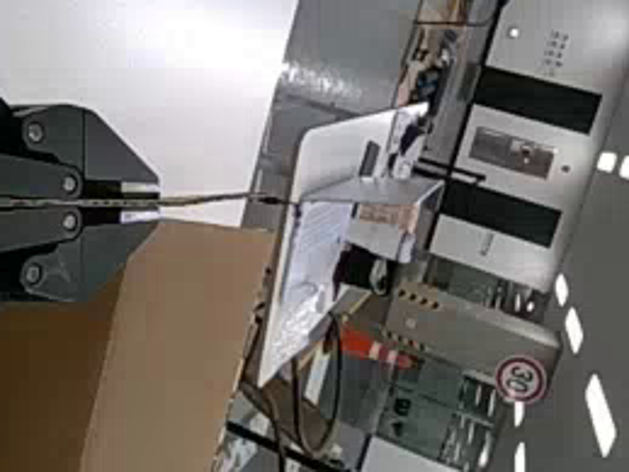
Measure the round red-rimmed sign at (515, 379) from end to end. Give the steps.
Physical span ≈ 43.1 cm
Edges: (496, 379), (545, 379)
Span in pixels = 545 − 496 = 49 px
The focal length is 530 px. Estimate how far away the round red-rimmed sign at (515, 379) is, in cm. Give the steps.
Depth = focal length × physical span / span in pixels = 530 × 43.1 / 49 = 466.2 cm
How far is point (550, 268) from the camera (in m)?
10.520
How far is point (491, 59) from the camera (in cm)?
1046.0
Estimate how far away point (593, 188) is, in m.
9.488
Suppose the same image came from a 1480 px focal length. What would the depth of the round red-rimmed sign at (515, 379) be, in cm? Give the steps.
Depth = focal length × physical span / span in pixels = 1480 × 43.1 / 49 = 1301.8 cm
